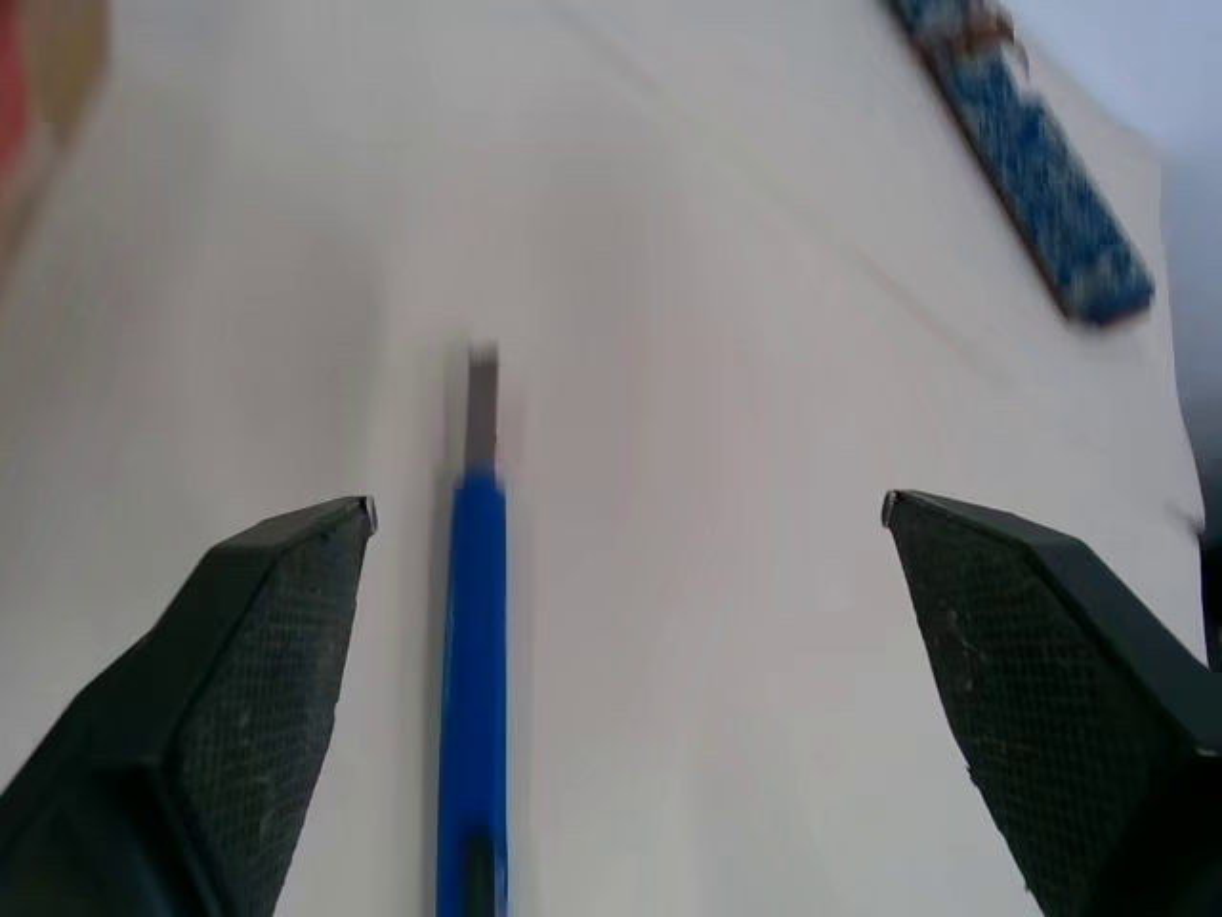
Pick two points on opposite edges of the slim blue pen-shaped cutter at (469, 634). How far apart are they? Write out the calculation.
Physical size ≈ 1.4 cm
Opposite edges: (447, 634), (505, 634)
Apparent size = 505 - 447 = 58 px
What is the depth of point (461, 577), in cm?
18.7
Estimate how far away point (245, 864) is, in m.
0.066
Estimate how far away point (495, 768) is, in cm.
17.0
